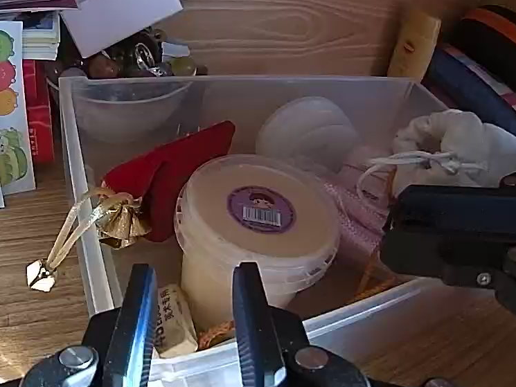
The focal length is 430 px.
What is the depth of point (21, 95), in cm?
21.4
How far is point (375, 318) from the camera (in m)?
0.154
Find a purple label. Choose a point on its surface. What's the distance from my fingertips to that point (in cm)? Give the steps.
Where the fingertips would meet: at (194, 285), depth ≈ 13.1 cm
Purple label: at (262, 210), depth ≈ 16.9 cm
Forward = object depth - fingertip depth = 16.9 - 13.1 = 3.8 cm
Right of the fingertips ≈ 2.7 cm
Down from the fingertips ≈ -2.0 cm
Total distance = √(forward² + right² + down²) = √(3.8² + 2.7² + (-2.0)²) = 5.1 cm
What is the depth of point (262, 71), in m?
0.399
